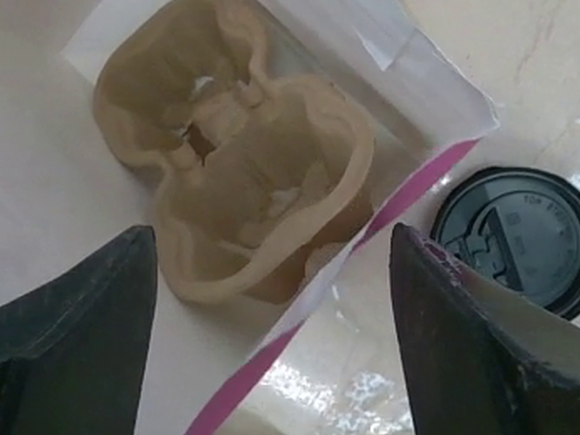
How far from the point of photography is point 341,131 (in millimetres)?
262

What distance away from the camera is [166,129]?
38.0 cm

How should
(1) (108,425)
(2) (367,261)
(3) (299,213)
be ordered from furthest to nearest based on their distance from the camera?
(2) (367,261)
(3) (299,213)
(1) (108,425)

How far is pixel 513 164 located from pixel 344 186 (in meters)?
0.186

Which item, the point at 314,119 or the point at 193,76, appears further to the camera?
the point at 193,76

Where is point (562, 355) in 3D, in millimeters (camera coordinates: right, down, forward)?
(31, 16, 78)

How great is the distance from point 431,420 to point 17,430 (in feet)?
0.222

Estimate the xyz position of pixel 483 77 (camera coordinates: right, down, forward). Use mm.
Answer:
(114, -83, 386)

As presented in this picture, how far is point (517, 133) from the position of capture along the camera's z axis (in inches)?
15.20

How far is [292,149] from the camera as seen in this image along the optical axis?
30.6 centimetres

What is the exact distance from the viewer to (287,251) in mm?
242

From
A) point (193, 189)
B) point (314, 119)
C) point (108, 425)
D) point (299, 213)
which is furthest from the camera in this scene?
point (193, 189)

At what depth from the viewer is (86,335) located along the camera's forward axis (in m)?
0.096

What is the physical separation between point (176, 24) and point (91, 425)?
317 mm

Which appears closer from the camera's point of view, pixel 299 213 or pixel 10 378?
pixel 10 378

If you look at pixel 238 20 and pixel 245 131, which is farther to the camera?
pixel 238 20

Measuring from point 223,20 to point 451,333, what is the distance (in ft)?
0.969

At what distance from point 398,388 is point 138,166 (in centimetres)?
20.3

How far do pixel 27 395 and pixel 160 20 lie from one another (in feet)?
1.099

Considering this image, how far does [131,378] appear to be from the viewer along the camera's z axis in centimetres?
12.4

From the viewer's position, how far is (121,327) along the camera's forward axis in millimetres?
117

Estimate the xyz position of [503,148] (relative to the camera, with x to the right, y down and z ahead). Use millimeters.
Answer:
(126, -41, 388)

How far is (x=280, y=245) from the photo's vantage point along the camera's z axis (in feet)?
0.796
